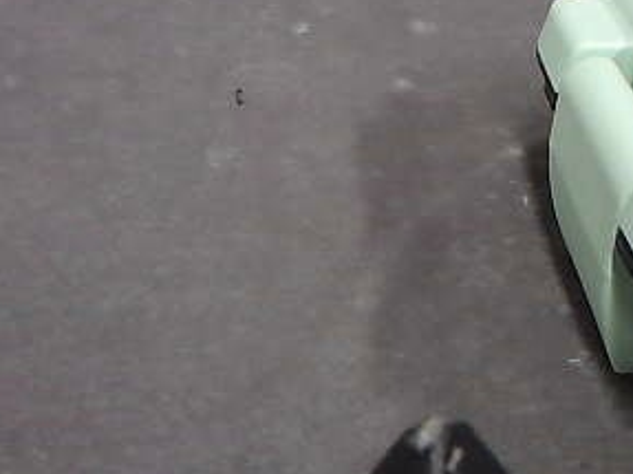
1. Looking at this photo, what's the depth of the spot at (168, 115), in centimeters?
44.1cm
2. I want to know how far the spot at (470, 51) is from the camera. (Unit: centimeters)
49.6cm
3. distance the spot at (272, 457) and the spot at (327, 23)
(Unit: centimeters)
30.3cm
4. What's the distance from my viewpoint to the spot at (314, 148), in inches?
16.4in
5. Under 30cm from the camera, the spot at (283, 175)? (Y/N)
N
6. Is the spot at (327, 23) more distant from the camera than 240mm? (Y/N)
Y
